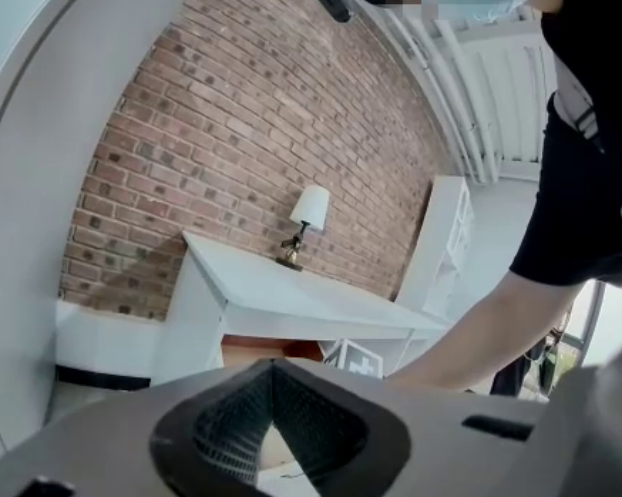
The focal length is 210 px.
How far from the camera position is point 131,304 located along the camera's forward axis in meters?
0.63

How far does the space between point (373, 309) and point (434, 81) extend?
1.98 metres

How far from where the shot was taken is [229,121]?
0.75m

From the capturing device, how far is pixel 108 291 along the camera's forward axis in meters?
0.57

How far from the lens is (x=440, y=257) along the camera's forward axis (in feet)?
5.63

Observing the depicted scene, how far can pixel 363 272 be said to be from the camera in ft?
5.14

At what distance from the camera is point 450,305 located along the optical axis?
99.20 inches

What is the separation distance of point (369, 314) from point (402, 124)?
155.1 centimetres

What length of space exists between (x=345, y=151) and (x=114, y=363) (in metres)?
1.54

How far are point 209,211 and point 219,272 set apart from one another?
1.715 ft

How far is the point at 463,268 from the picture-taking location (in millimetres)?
2503

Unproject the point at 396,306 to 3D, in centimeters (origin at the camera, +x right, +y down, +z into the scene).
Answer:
(49.2, 32.6, 120.0)

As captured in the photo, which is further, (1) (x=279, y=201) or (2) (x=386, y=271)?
(2) (x=386, y=271)

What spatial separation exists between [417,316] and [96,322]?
1.47 metres

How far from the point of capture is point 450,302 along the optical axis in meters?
2.47

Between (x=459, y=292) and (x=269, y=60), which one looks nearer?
(x=269, y=60)

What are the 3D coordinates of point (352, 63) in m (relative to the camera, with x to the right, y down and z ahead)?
(0.296, -1.112, 1.094)

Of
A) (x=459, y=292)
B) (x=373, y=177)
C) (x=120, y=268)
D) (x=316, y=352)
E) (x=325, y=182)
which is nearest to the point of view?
(x=316, y=352)

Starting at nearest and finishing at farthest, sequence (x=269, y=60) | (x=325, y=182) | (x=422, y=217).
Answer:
1. (x=269, y=60)
2. (x=325, y=182)
3. (x=422, y=217)

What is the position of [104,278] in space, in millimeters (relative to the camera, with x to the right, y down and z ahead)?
(-734, 107, 552)

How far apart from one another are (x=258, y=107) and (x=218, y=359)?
3.084ft

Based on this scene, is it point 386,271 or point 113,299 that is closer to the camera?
point 113,299

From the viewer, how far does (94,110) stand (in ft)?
1.00
